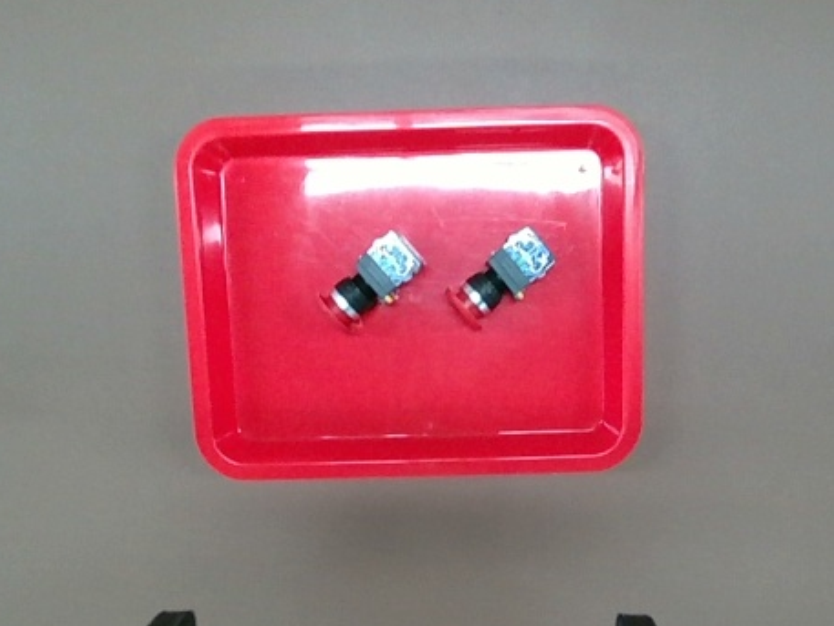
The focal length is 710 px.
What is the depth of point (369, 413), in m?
0.55
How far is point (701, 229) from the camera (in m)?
0.53
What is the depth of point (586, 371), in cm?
54.5
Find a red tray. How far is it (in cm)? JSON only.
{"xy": [287, 198], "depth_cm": 52.8}
